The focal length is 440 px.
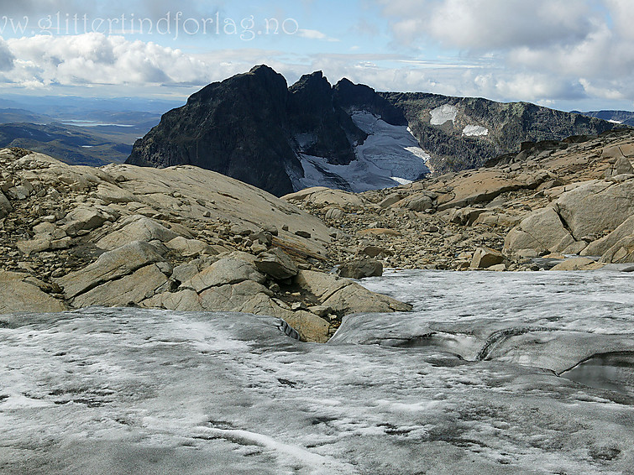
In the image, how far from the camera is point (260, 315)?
10.0 m

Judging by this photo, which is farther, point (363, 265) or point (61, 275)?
point (363, 265)

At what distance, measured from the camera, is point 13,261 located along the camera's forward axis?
1116 centimetres

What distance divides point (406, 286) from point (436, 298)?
5.51 feet

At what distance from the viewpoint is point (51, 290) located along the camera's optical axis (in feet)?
34.8

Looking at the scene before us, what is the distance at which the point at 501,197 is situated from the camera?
2935cm

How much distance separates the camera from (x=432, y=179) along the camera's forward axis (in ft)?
143

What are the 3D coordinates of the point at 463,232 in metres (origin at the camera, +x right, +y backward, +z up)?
(7.64, -23.35, 0.24)

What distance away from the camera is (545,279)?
12.5m

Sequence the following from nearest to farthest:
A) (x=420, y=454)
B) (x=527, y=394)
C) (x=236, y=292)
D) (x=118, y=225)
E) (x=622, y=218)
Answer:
(x=420, y=454) → (x=527, y=394) → (x=236, y=292) → (x=118, y=225) → (x=622, y=218)

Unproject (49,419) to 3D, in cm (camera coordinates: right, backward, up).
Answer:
(-315, -512, -214)

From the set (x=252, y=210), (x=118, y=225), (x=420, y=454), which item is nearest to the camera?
(x=420, y=454)

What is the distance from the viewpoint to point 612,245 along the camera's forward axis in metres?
15.7

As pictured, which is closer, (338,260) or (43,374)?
(43,374)

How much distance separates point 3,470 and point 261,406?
8.90 ft

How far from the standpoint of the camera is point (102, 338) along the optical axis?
8.15 meters

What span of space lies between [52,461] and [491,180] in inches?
1297

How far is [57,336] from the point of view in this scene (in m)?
8.17

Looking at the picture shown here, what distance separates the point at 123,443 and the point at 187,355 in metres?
2.97

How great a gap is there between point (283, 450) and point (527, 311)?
271 inches

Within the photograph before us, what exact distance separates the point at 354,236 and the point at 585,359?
18315mm

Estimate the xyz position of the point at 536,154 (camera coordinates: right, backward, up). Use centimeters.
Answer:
(2084, -4261, 787)

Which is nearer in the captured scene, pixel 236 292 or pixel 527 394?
pixel 527 394
